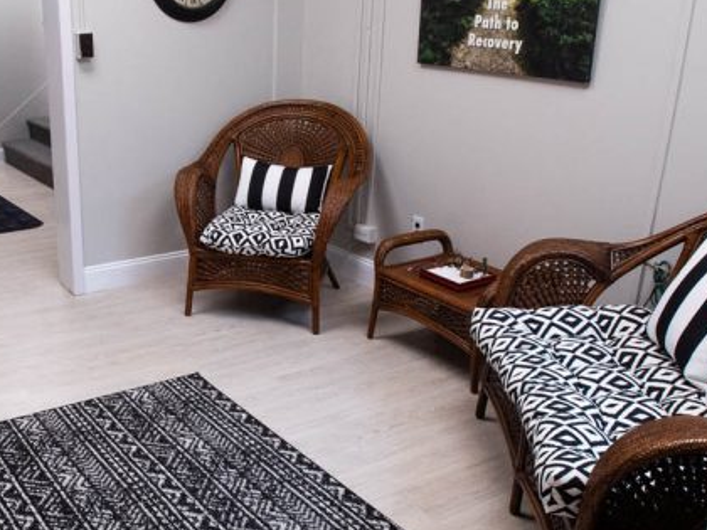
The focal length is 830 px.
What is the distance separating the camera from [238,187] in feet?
13.6

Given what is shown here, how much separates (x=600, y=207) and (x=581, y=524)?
166 centimetres

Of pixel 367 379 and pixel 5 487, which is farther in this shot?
pixel 367 379

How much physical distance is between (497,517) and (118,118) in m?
2.55

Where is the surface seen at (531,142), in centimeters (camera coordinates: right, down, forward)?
(67, -48, 351)

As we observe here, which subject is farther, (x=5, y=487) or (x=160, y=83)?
(x=160, y=83)

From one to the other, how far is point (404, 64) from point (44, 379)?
2144mm

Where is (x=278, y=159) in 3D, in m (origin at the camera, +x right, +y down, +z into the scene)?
(-0.39, -0.53, 4.19)

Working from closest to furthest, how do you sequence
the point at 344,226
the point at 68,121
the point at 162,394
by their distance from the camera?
1. the point at 162,394
2. the point at 68,121
3. the point at 344,226

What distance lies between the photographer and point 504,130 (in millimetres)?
3611

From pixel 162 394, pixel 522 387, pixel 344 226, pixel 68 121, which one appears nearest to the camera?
pixel 522 387

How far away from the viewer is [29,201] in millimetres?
5683

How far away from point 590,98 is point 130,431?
2063mm

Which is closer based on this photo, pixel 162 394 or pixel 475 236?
pixel 162 394

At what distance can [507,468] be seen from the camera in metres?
2.83

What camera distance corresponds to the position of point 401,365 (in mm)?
3509

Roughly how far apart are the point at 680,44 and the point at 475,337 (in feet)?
3.85

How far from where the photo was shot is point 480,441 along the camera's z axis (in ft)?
9.76

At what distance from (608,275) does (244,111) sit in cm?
209

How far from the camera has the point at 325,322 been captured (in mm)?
3926

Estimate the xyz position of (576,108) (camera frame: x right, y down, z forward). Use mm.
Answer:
(796, -579, 3335)

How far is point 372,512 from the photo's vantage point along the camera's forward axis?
98.8 inches

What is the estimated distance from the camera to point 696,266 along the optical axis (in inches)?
103
